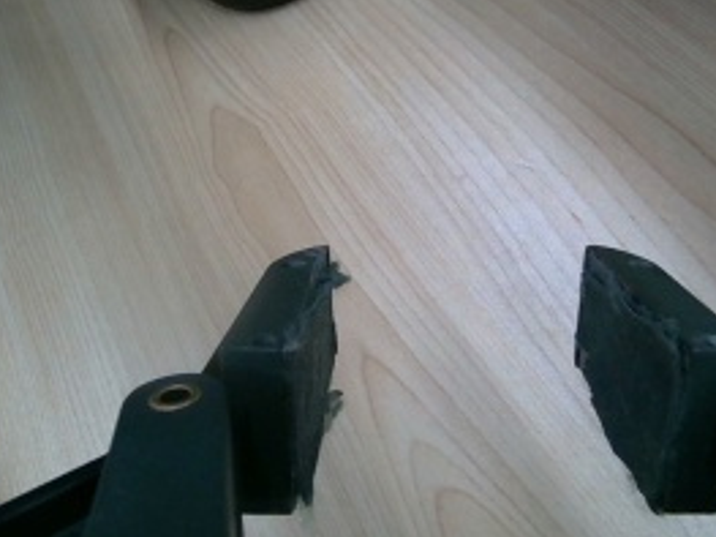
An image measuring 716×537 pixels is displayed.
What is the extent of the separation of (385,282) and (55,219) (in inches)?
5.63

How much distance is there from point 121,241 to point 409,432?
0.14 meters

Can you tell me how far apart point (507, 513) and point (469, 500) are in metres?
0.01

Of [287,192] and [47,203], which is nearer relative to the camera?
[287,192]

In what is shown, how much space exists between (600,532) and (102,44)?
286 mm

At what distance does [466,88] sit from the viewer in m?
0.22

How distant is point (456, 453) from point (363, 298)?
0.188 ft

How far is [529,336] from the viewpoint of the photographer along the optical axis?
17.5cm

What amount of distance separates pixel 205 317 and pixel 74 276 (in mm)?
61

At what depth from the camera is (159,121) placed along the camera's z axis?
255 millimetres

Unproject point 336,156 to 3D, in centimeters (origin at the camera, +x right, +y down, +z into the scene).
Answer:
(-0.8, -4.2, 22.2)

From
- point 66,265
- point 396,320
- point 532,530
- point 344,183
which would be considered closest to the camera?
point 532,530

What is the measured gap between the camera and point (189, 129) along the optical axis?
24.8 cm

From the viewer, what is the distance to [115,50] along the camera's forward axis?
0.28 m

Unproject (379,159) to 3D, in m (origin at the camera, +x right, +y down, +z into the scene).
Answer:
(0.008, -0.040, 0.216)

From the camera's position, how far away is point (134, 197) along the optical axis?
0.792 ft

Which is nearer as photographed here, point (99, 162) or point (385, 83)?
point (385, 83)

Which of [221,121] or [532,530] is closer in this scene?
[532,530]

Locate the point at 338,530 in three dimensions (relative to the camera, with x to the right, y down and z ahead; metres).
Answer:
(-0.005, 0.074, 0.169)

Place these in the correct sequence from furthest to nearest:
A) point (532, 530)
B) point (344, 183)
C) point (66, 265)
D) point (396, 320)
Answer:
point (66, 265) → point (344, 183) → point (396, 320) → point (532, 530)

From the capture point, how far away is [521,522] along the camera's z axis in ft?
0.51

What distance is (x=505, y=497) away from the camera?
0.16 meters

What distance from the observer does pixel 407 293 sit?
19.2cm
